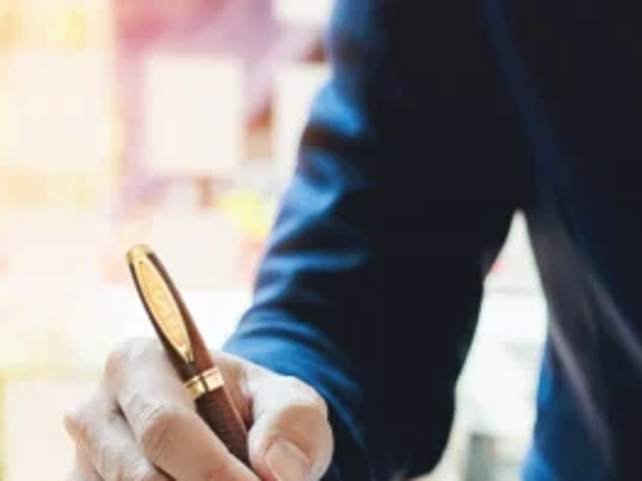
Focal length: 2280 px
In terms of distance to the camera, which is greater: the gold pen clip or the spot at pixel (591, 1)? The spot at pixel (591, 1).
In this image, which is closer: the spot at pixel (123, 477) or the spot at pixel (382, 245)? The spot at pixel (123, 477).
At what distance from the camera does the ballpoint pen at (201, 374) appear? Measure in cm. Roughly 77.7 centimetres.
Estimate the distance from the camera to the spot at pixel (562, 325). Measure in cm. Roughly 101.8 centimetres.
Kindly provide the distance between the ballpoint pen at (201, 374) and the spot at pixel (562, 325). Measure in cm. Roughly 27.9 centimetres.
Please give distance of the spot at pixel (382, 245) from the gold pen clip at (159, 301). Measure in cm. Roughly 21.2 centimetres.
